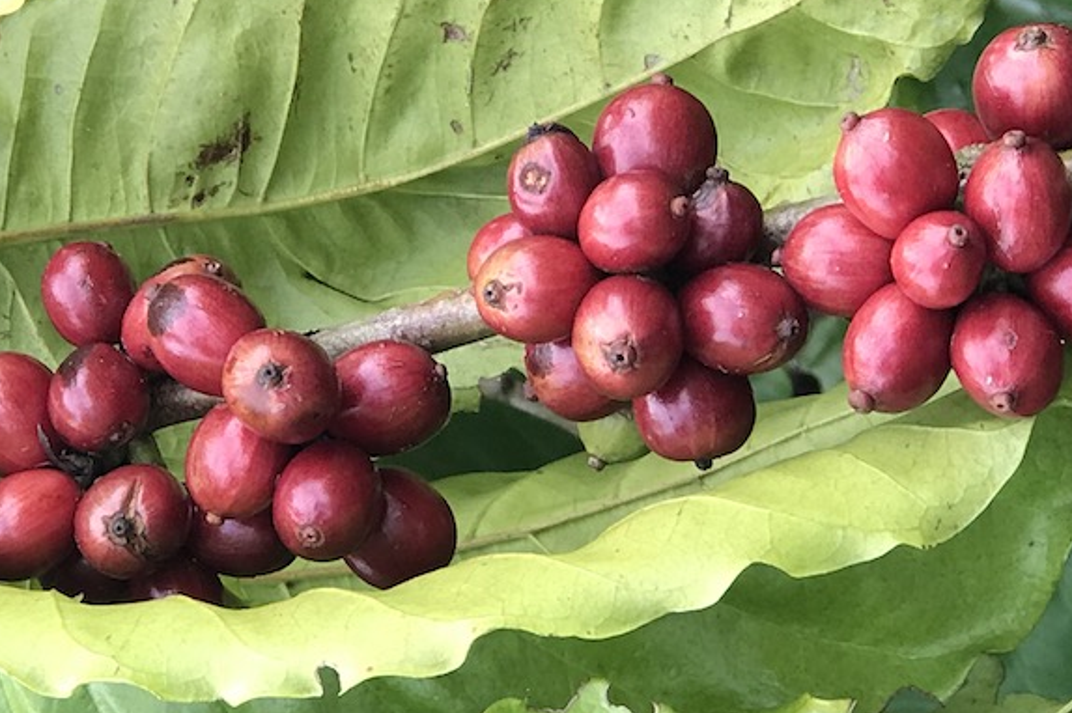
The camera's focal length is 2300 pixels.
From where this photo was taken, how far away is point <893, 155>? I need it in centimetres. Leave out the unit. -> 22.7
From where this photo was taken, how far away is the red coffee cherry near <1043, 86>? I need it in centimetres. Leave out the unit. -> 23.3
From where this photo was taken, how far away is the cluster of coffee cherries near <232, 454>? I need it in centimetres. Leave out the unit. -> 23.6
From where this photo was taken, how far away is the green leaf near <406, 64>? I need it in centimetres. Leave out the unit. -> 28.5
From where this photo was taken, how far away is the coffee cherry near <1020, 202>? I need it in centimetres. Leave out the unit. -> 22.3
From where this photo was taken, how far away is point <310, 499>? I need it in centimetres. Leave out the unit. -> 23.3
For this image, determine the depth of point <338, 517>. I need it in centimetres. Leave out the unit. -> 23.3
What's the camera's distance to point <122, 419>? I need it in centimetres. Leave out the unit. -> 24.4
